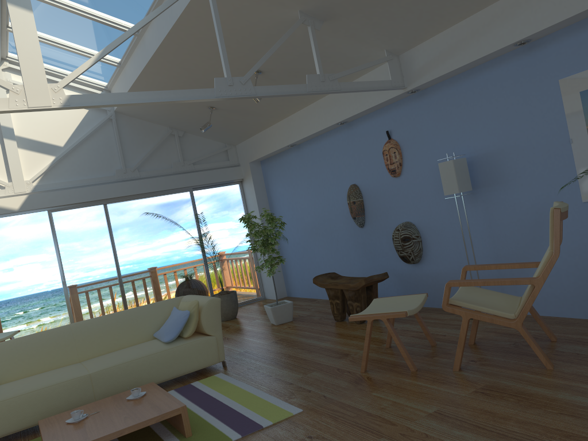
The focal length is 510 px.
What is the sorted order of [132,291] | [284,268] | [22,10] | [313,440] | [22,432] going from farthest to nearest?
1. [284,268]
2. [132,291]
3. [22,432]
4. [22,10]
5. [313,440]

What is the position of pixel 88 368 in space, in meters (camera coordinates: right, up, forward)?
(-1.69, -1.22, 4.19)

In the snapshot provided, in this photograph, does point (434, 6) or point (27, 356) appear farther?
point (27, 356)

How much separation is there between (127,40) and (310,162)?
8.87 ft

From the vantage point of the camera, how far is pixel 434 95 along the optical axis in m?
4.87

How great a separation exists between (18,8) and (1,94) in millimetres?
4006

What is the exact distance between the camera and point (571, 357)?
326cm

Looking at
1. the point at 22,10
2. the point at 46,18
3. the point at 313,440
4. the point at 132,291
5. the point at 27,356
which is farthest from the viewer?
the point at 132,291

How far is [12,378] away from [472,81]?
4.72m

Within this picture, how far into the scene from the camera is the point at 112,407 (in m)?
3.44

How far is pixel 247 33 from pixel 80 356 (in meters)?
3.36

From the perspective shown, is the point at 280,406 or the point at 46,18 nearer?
the point at 280,406

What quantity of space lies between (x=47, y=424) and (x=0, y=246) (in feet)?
34.4

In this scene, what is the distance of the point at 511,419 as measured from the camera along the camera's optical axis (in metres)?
2.60

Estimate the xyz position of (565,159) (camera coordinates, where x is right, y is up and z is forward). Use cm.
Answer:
(208, 46, 390)

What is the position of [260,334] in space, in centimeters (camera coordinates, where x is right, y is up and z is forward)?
(-38, -129, 576)

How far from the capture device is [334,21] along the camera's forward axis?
4.46 m

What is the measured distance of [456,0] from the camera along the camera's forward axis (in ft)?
13.1

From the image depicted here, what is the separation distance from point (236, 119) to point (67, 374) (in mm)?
4155

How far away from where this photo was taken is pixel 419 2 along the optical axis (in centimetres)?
406

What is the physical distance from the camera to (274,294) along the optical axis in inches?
317

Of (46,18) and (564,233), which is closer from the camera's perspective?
(564,233)

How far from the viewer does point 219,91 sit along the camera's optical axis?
392cm
